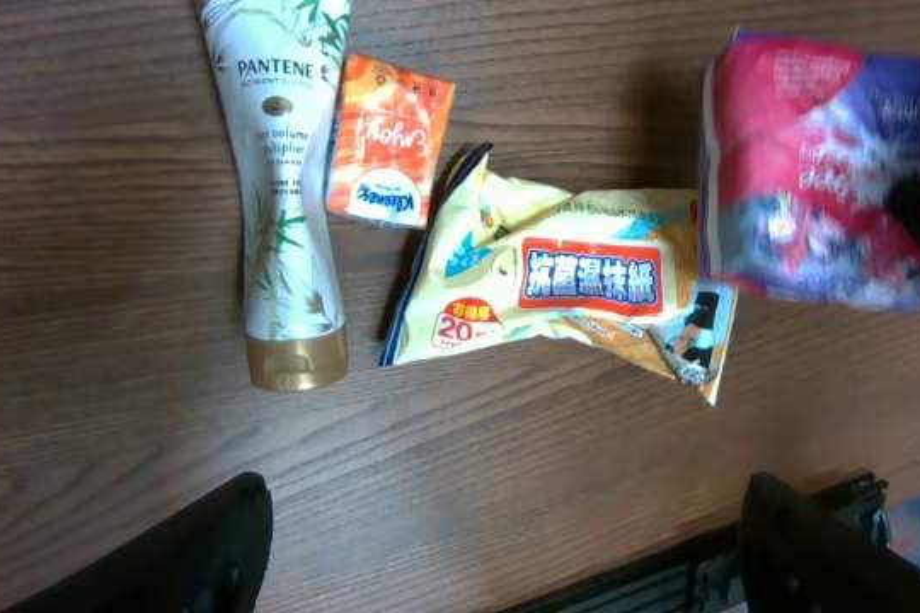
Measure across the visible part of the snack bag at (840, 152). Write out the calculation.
True size ~ 12.0 cm
Edge pixels: (817, 299), (856, 52)
Size in pixels = sqrt((856 - 817)**2 + (299 - 52)**2) = 250 px
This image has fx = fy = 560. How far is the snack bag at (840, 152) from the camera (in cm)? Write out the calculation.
Distance = focal length * true size / size in pixels = 560 * 12.0 / 250 = 26.9 cm
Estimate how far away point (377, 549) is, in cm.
37.2
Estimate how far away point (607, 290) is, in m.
0.315
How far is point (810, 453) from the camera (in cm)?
52.2
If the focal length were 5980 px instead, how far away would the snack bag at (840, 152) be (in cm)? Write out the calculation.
Distance = focal length * true size / size in pixels = 5980 * 12.0 / 250 = 287.0 cm
